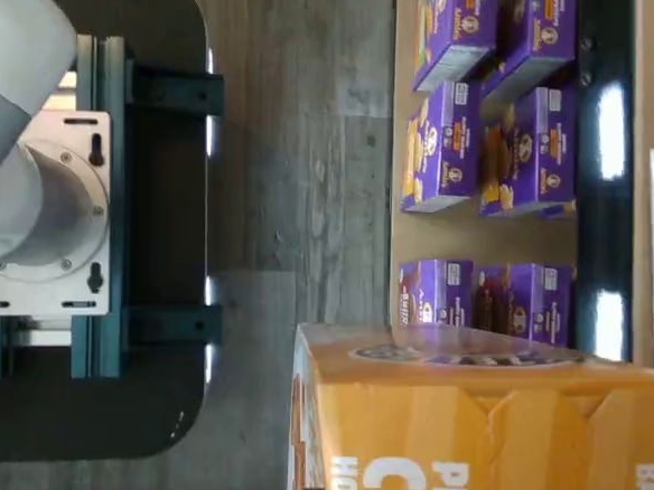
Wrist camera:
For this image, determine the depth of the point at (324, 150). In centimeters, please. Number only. 106.6
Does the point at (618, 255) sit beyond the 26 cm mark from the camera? yep
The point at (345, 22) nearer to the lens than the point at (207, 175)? nope
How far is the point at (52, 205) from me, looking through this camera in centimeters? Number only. 51.3
